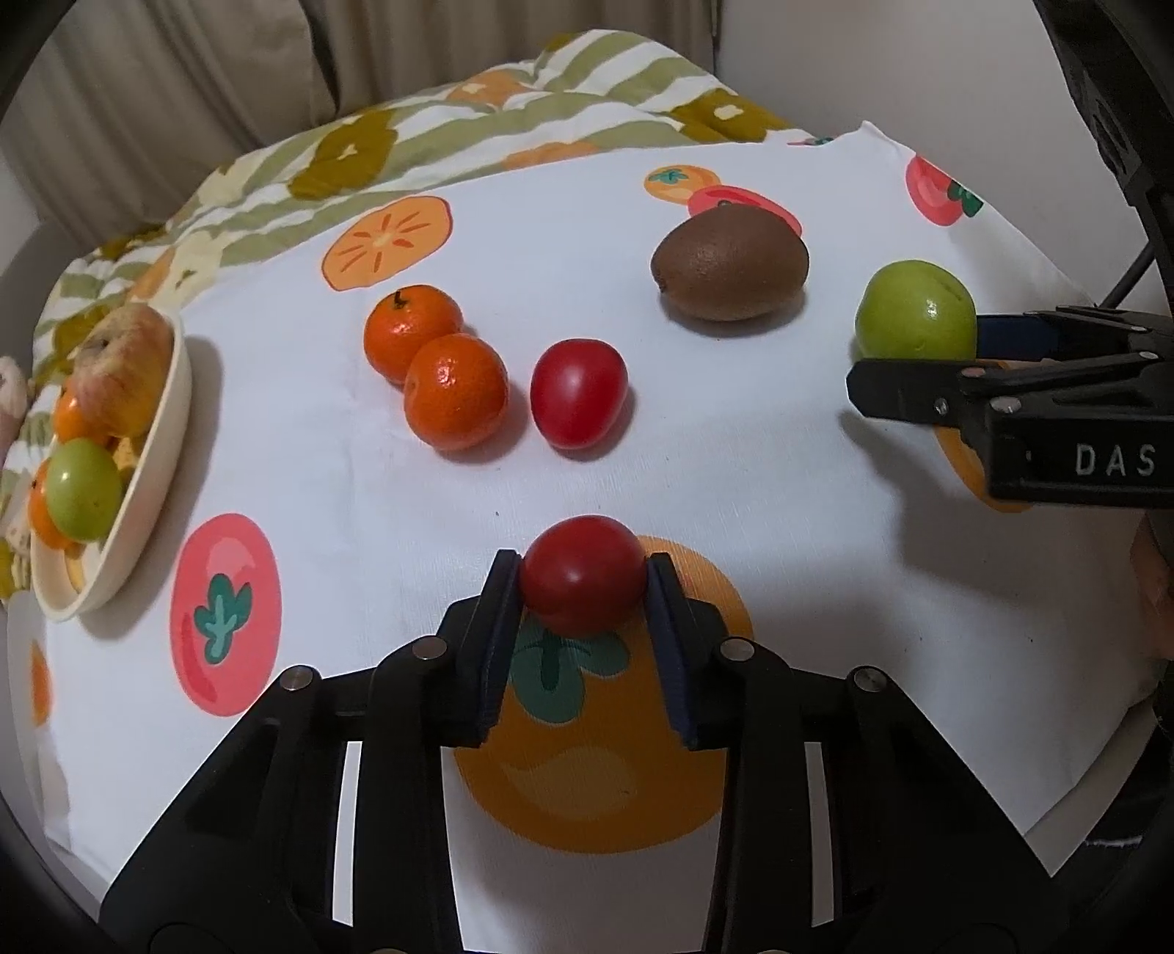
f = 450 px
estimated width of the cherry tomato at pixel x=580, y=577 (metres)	0.032
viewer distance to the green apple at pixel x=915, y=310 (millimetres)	116
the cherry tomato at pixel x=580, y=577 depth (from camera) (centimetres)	10.3
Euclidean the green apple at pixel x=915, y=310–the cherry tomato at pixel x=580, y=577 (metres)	0.135
